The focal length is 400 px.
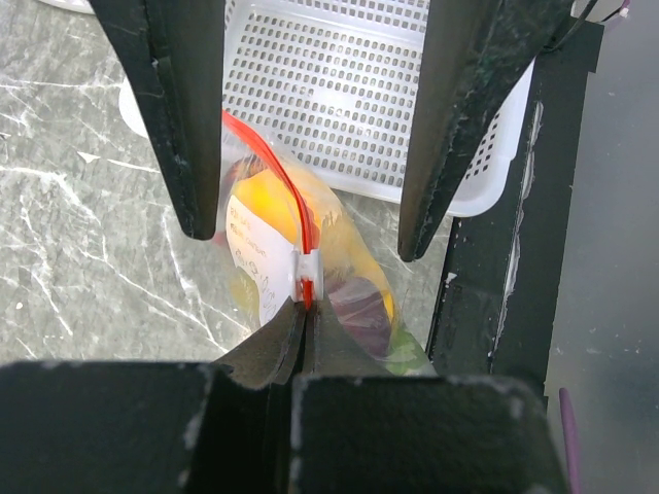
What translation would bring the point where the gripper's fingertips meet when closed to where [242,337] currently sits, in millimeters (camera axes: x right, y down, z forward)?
(-84, 74, 274)

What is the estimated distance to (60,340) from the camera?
421mm

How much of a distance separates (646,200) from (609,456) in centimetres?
27.7

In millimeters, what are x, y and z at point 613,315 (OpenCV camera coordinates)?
(303, 70, 424)

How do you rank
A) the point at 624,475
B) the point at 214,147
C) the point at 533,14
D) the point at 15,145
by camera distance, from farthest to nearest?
the point at 15,145 → the point at 624,475 → the point at 214,147 → the point at 533,14

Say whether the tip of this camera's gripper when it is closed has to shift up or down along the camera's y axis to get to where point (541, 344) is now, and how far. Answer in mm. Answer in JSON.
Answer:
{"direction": "down", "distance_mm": 81}

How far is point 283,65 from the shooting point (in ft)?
1.552

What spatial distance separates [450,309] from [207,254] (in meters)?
0.267

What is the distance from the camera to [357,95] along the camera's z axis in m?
0.464

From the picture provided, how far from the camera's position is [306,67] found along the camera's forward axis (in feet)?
1.547

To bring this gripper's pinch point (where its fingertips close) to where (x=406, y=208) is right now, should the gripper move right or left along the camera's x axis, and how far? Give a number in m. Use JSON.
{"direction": "right", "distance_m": 0.027}

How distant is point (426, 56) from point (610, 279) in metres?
0.438

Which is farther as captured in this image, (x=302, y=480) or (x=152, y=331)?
(x=152, y=331)

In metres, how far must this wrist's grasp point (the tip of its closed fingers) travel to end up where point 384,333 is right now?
0.107

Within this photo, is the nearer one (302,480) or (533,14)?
(302,480)

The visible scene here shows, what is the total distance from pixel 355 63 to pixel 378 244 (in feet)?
0.712

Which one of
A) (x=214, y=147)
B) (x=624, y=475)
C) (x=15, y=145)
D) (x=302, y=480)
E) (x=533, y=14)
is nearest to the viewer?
(x=302, y=480)

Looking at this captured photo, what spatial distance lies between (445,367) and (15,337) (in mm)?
452

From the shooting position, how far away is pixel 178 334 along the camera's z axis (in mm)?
423

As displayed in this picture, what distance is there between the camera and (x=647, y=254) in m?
0.435

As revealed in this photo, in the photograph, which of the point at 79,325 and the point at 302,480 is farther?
the point at 79,325

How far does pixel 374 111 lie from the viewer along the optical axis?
1.521ft

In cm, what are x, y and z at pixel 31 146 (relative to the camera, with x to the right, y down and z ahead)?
(-34.0, -11.8, 45.7)

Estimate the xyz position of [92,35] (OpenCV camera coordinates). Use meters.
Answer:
(-0.285, -0.259, 0.481)

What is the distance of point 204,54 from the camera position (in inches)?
3.70

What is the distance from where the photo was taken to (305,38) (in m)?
0.479
